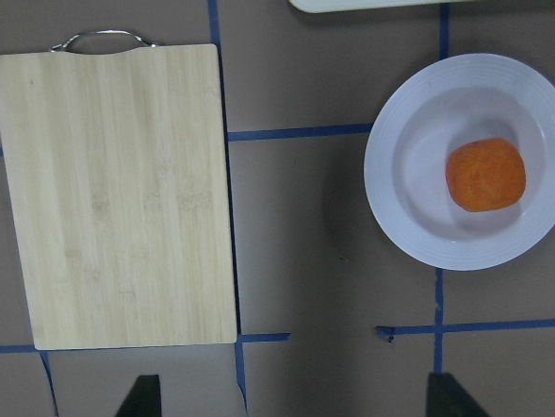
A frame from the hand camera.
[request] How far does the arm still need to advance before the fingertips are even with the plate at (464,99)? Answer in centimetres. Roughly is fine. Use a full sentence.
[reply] Along the tool axis, the plate at (464,99) sits beyond the tool tip by 31 centimetres.
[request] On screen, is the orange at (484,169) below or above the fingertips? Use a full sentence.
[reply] The orange at (484,169) appears above the fingertips in the picture.
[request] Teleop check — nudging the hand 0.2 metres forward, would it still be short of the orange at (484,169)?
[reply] Yes.
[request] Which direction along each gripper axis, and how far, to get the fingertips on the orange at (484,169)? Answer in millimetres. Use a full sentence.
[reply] Move the gripper 215 millimetres right, 84 millimetres up and 292 millimetres forward.
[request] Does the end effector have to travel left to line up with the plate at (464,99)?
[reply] No.
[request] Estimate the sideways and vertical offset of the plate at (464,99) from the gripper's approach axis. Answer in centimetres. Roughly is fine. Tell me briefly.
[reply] Go 20 centimetres right and 16 centimetres up.
